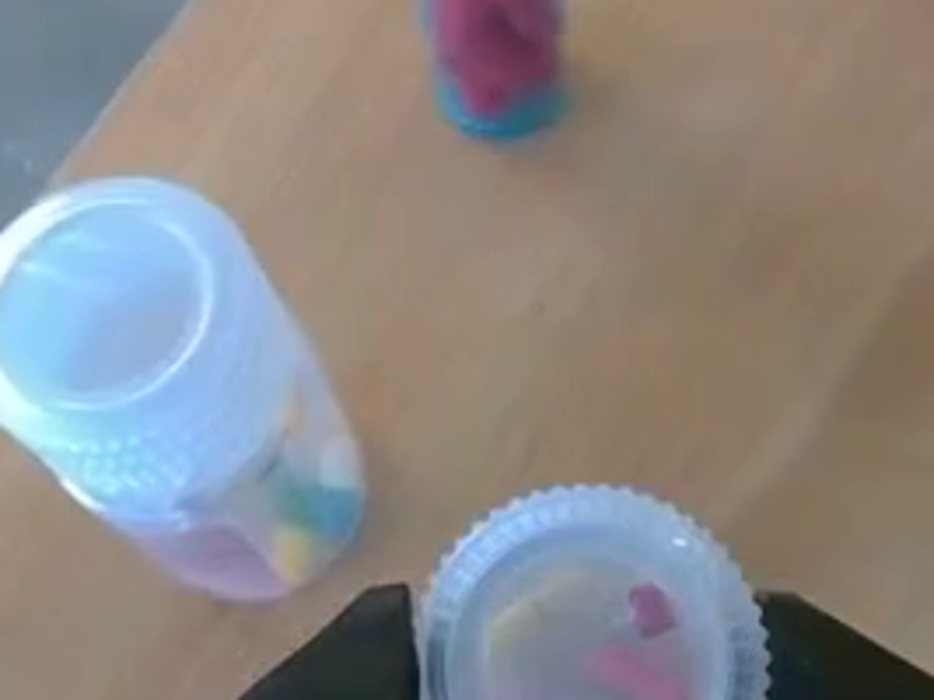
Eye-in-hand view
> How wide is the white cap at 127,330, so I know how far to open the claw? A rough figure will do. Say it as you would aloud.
thirty millimetres
